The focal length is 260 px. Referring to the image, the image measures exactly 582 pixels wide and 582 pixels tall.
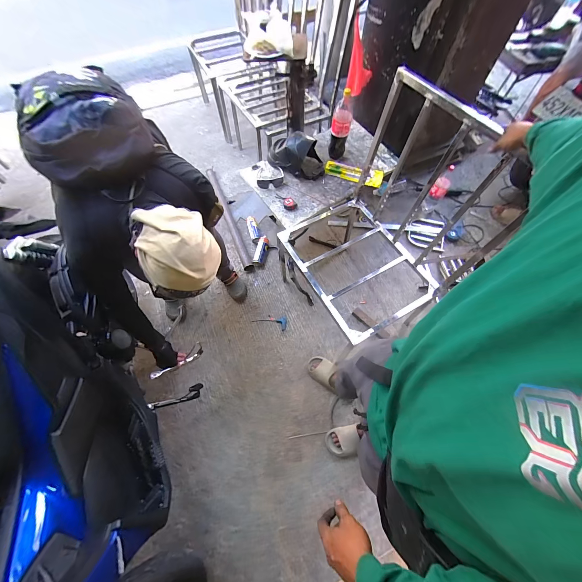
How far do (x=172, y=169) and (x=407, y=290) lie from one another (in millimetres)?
1520

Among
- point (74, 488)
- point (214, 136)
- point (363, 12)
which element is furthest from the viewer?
point (214, 136)

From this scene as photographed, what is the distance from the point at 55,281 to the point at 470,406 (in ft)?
4.463

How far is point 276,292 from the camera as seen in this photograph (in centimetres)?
165.1

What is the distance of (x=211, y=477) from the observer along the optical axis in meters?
1.232

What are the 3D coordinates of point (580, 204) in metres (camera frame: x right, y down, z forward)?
(0.241, -0.072, 0.209)

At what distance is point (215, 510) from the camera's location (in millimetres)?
1183

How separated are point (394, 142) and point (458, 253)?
0.937m

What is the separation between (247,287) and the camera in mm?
1681

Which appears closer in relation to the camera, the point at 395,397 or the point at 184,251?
the point at 395,397

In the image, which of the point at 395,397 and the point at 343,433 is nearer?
the point at 395,397

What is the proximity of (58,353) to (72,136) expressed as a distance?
65.1 cm

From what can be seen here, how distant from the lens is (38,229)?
4.074ft

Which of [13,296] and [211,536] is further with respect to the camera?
[211,536]

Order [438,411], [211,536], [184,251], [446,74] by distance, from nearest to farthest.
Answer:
[438,411] < [184,251] < [211,536] < [446,74]

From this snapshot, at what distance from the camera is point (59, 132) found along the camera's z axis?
60.0 cm

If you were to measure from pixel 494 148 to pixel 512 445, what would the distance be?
0.844m

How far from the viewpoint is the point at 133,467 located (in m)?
1.016

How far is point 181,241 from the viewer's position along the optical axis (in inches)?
23.24

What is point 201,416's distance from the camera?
1357 millimetres

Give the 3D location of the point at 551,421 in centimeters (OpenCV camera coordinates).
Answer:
(17.7, 8.9, 17.1)

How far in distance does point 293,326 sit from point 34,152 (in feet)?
4.132

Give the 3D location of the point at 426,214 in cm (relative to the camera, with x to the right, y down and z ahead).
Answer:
(102.9, -57.8, 193.3)
